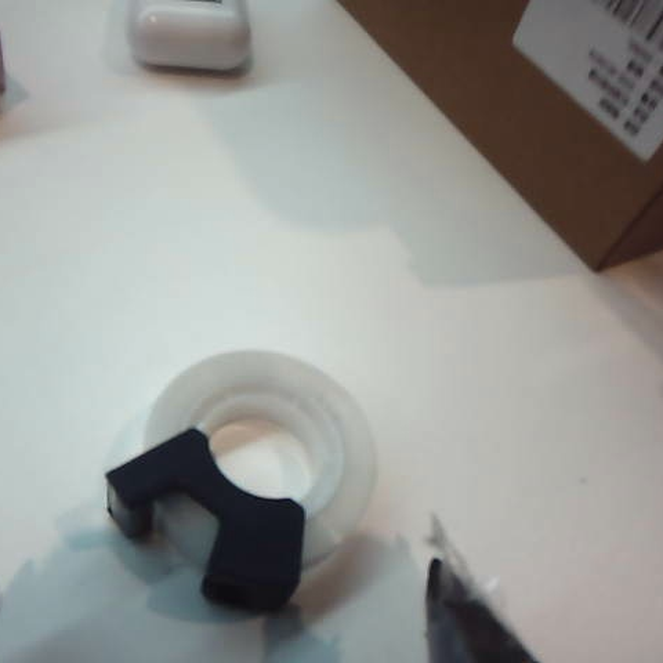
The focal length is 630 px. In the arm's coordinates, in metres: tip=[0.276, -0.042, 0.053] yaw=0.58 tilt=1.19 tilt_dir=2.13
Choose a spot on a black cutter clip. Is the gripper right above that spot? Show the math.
Black cutter clip: at (260, 536)
Where the gripper would land: (205, 635)
Error right in the image: about 0.009 m
Error up in the image: about 0.013 m
Image right, in the arm's axes = (cos(yaw), sin(yaw)) = (cos(0.58), sin(0.58)) = (0.836, 0.548)
Image up, in the arm's axes = (-sin(yaw), cos(yaw)) = (-0.548, 0.836)
Move = error right * image right + error up * image up = 0.009 * (0.836, 0.548) + 0.013 * (-0.548, 0.836) = (0.000, 0.016) m
Goal = tip + move = (0.276, -0.042) + (0.000, 0.016) = (0.276, -0.026) m
Distance to move = sqrt(0.000^2 + 0.016^2) = 0.016 m
Lined up (within 0.02 m)? 0.016 < 0.02, so yes
